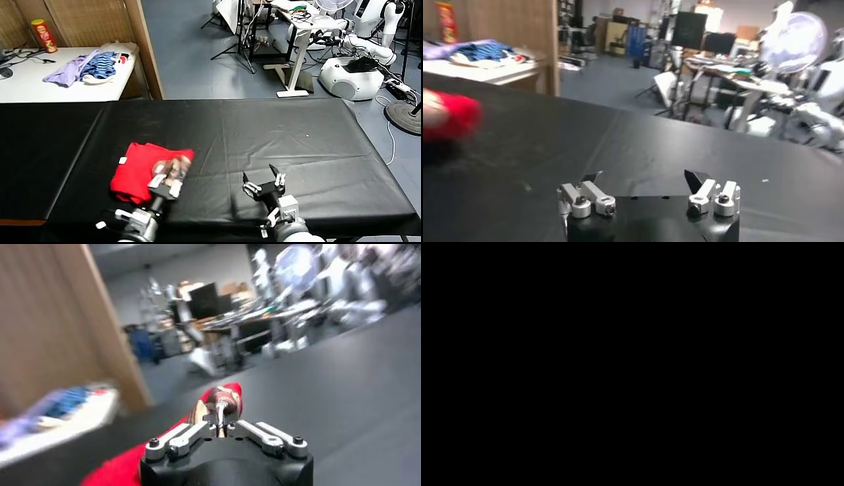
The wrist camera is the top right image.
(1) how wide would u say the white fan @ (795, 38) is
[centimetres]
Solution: Looks like 28.0cm.
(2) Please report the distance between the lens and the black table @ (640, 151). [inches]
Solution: It's 18.5in away.
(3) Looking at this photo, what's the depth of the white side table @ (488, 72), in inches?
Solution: Close to 33.8in.
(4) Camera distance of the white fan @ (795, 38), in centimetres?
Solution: It's 130.8cm away.
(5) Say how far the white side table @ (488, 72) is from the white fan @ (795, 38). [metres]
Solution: They're about 1.653m apart.
